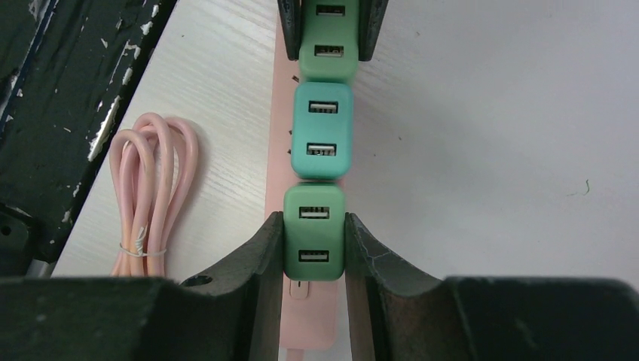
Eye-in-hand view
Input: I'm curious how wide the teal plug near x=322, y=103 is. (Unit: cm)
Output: about 2.5 cm
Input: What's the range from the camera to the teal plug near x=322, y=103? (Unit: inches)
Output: about 5.4 in
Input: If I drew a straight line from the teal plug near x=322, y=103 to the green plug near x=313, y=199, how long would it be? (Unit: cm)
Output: about 4.1 cm
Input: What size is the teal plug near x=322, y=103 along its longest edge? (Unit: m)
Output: about 0.040 m
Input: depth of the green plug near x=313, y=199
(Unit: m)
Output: about 0.131 m
